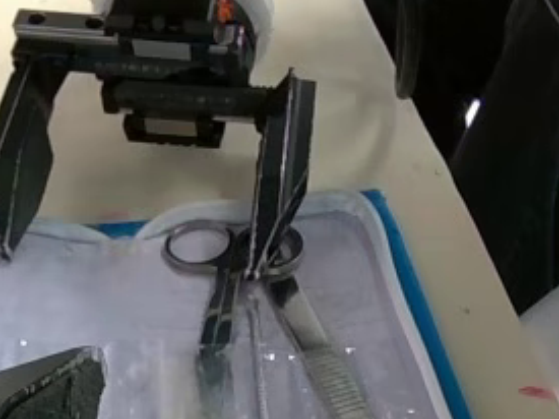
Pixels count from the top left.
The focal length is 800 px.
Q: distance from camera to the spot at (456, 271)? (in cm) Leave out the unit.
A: 25.7
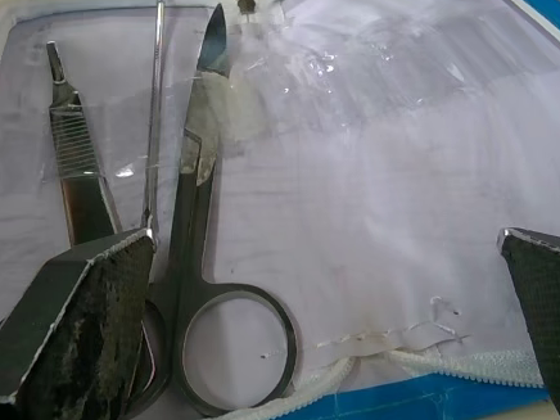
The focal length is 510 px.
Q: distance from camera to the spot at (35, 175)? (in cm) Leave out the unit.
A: 11.7
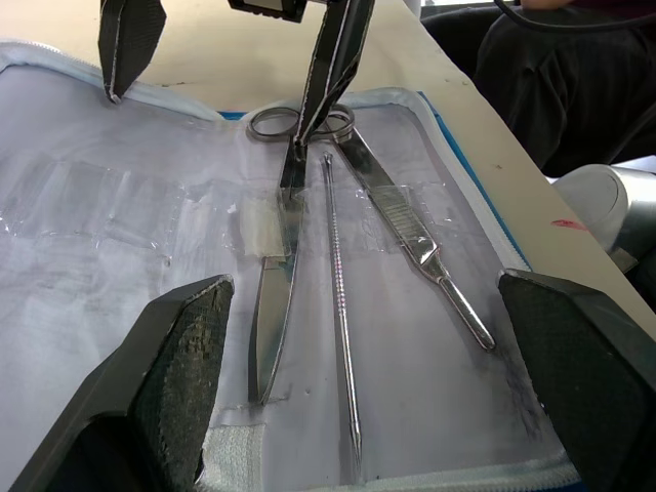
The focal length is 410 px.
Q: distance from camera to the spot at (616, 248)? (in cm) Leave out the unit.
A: 28.3
